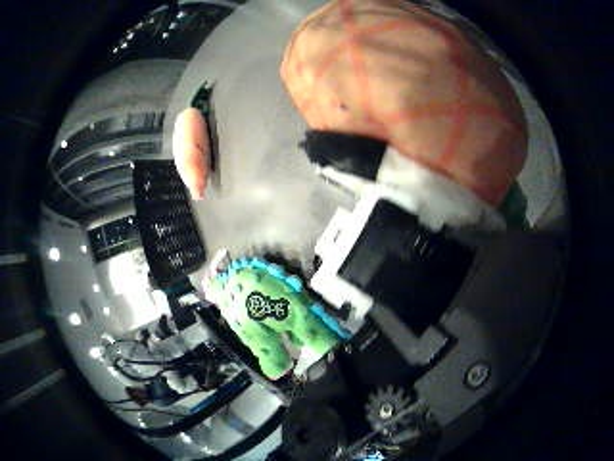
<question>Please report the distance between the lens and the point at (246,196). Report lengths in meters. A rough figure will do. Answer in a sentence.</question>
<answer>The camera is separated from the point at (246,196) by 0.16 meters.</answer>
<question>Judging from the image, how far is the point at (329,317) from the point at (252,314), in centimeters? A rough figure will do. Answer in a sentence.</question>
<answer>The point at (329,317) and the point at (252,314) are 7 centimeters apart.</answer>
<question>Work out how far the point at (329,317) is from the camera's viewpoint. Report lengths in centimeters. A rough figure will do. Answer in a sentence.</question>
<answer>In camera coordinates, the point at (329,317) has a depth of 11 centimeters.</answer>
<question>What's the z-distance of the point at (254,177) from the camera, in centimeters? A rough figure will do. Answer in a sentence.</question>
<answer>In this image, the depth of the point at (254,177) is roughly 15 centimeters.</answer>
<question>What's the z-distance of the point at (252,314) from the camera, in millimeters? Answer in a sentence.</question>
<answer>The point at (252,314) lies at roughly 116 millimeters from the camera.</answer>
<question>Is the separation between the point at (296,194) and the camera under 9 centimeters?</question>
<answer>No</answer>
